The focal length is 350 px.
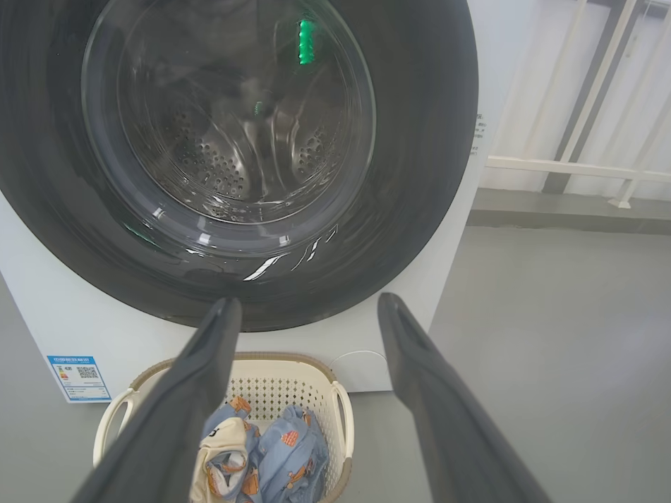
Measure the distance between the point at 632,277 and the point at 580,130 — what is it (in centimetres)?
55.0

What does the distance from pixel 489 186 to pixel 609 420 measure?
1054mm

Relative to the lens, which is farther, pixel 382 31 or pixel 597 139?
pixel 597 139

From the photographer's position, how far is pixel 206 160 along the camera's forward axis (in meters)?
0.42

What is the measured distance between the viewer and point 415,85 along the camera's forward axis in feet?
1.09

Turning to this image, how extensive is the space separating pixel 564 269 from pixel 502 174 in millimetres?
527

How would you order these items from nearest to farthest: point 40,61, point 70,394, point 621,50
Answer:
point 40,61
point 70,394
point 621,50

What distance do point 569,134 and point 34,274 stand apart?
1.64 meters

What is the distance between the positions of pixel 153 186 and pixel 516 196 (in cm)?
143.7

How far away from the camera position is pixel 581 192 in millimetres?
1502

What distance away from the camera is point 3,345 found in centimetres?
63.2

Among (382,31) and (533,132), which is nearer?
(382,31)

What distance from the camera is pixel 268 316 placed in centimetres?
44.4

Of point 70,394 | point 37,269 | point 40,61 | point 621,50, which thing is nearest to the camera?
point 40,61

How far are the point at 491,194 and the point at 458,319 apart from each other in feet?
2.65

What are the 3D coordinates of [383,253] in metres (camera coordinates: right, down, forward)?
(0.056, 0.003, 0.415)

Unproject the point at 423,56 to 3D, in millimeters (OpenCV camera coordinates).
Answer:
(80, -177, 314)

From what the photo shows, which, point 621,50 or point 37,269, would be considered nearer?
point 37,269

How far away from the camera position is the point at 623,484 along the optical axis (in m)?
0.55

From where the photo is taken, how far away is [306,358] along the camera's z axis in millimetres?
532

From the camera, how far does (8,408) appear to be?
0.53 meters

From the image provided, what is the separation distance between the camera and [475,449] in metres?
0.07

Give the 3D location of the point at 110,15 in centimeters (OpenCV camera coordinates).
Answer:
(-20.4, -21.5, 29.4)
